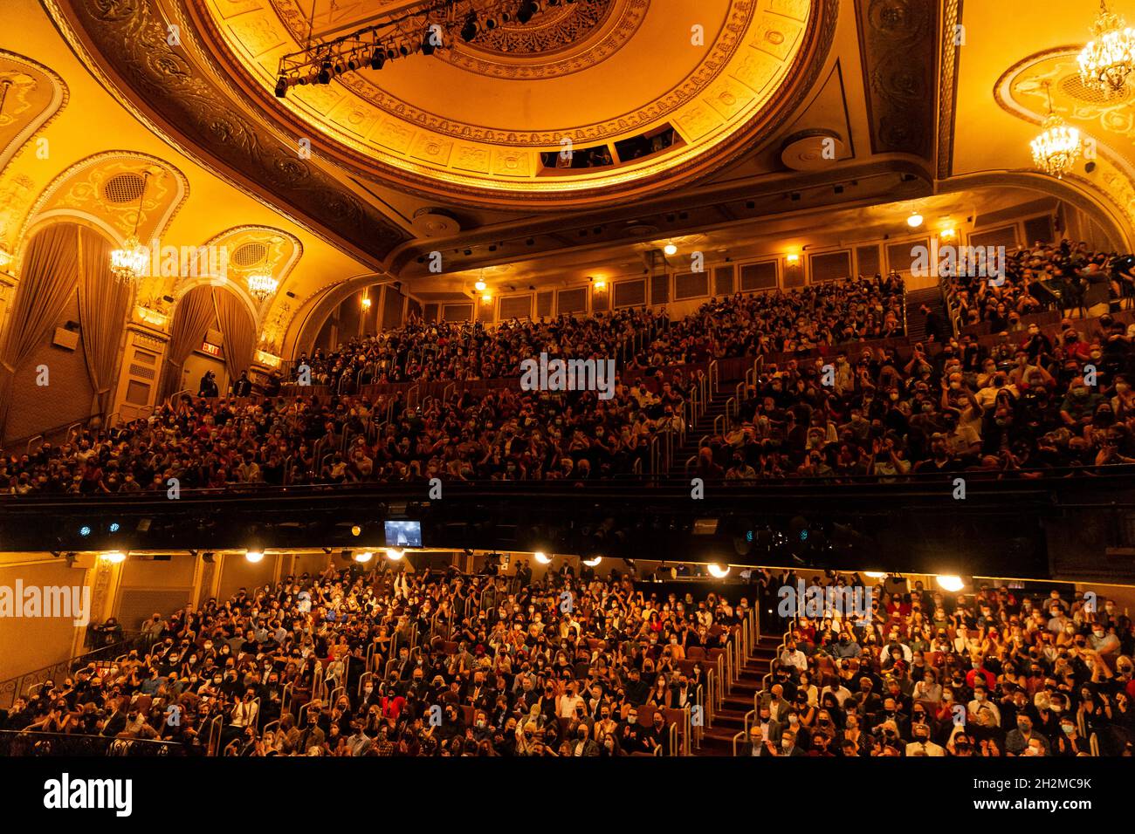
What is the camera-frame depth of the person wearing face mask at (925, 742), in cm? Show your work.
Opposite edges: (904, 750), (945, 750)
True span parallel to the image plane ~ 34.3 cm
Span in the image = 945 - 904 = 41 px
Focal length ~ 690 px
Distance = focal length * true span / span in the image = 690 * 34.3 / 41 = 577.2 cm
